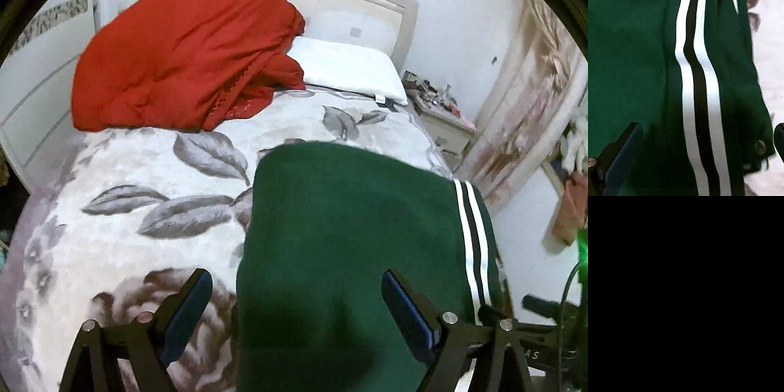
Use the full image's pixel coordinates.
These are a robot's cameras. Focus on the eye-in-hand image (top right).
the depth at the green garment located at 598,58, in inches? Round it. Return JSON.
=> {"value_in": 6}
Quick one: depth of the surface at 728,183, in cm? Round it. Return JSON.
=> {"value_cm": 14}
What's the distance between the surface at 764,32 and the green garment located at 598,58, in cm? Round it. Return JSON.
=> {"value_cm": 36}
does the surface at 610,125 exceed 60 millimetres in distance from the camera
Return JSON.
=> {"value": true}
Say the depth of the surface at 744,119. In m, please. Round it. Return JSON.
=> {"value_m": 0.14}
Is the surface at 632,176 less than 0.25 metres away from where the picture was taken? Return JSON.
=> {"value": true}
